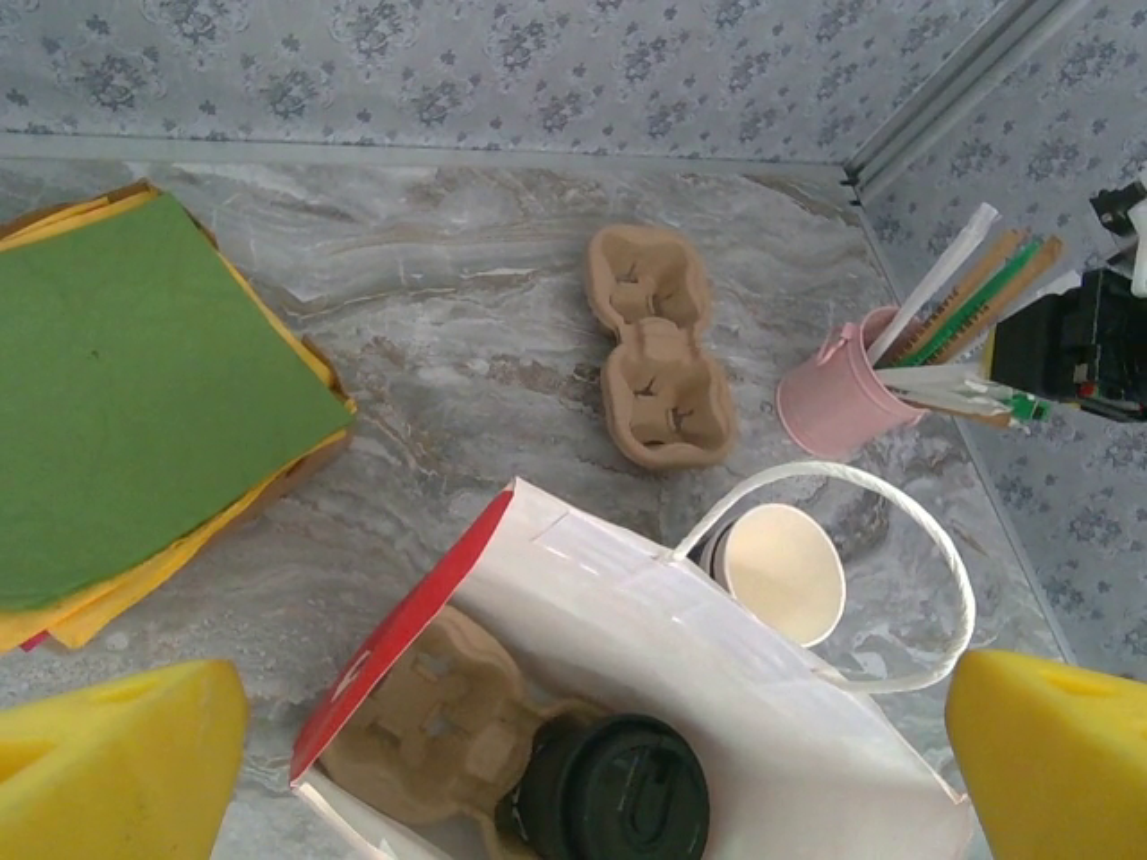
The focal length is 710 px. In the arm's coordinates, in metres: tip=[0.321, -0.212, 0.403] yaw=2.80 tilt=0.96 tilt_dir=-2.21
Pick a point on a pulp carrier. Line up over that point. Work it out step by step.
Pulp carrier: at (422, 715)
Going straight down, the gripper lands at: (354, 752)
Error right in the image ≈ 0.041 m
Error up in the image ≈ 0.022 m
Image right, in the arm's axes = (cos(yaw), sin(yaw)) = (cos(2.80), sin(2.80)) = (-0.942, 0.335)
Image up, in the arm's axes = (-sin(yaw), cos(yaw)) = (-0.335, -0.942)
Move = error right × image right + error up × image up = 0.041 × (-0.942, 0.335) + 0.022 × (-0.335, -0.942) = (-0.046, -0.007) m
Goal = tip + move = (0.321, -0.212) + (-0.046, -0.007) = (0.275, -0.219) m
Distance to move = √((-0.046)² + (-0.007)²) = 0.047 m
Already lined up (within 0.02 m)? 0.047 ≥ 0.02, so no
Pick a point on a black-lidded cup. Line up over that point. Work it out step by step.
Black-lidded cup: at (613, 792)
Going straight down, the gripper lands at: (354, 752)
Error right in the image ≈ 0.119 m
Error up in the image ≈ -0.017 m
Image right, in the arm's axes = (cos(yaw), sin(yaw)) = (cos(2.80), sin(2.80)) = (-0.942, 0.335)
Image up, in the arm's axes = (-sin(yaw), cos(yaw)) = (-0.335, -0.942)
Move = error right × image right + error up × image up = 0.119 × (-0.942, 0.335) + (-0.017) × (-0.335, -0.942) = (-0.106, 0.056) m
Goal = tip + move = (0.321, -0.212) + (-0.106, 0.056) = (0.215, -0.156) m
Distance to move = √((-0.106)² + 0.056²) = 0.120 m
Already lined up (within 0.02 m)? 0.120 ≥ 0.02, so no
